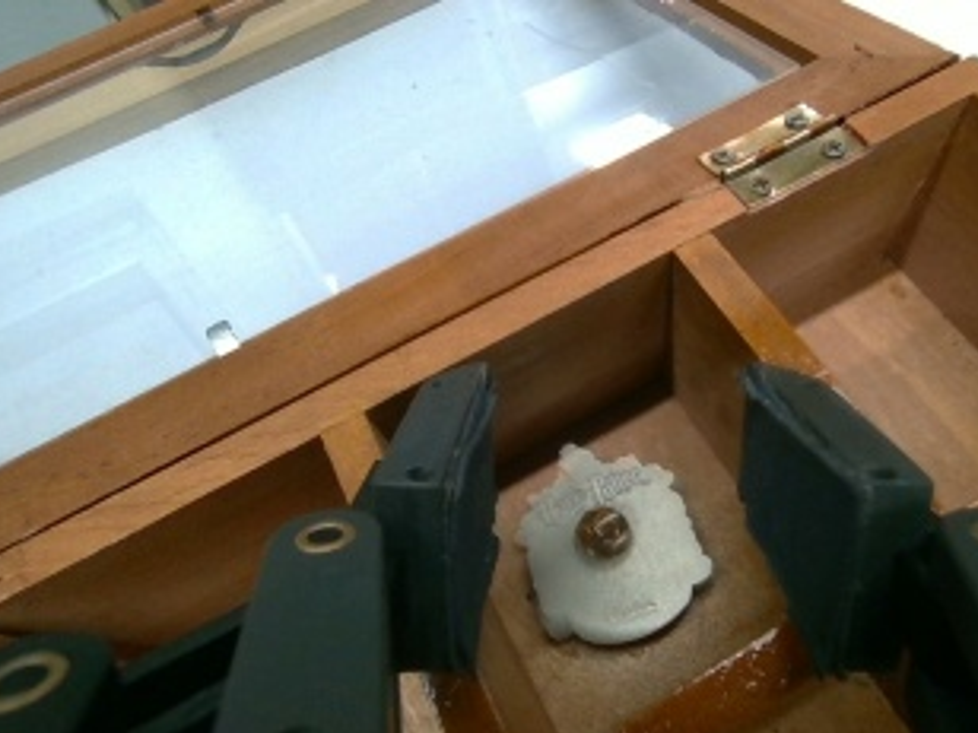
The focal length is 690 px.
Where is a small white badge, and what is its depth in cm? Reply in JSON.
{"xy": [617, 563], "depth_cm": 13.5}
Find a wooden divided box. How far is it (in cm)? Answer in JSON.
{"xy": [970, 277], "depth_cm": 14.4}
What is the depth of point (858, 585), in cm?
6.9
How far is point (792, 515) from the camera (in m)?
0.079
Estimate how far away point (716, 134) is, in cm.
12.8
